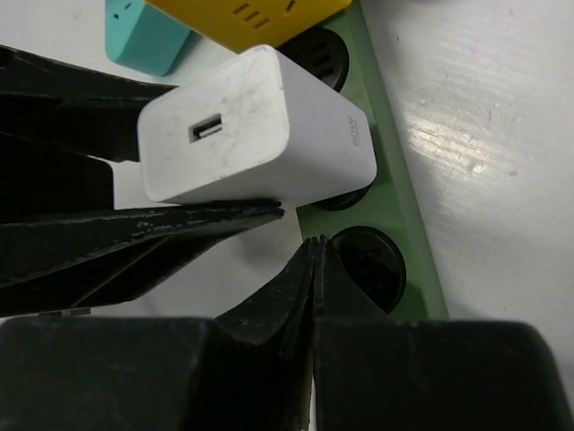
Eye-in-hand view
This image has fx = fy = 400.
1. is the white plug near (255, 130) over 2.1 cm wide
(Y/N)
Y
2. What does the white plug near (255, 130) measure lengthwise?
7.4 cm
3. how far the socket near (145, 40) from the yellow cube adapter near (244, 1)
11.1 cm
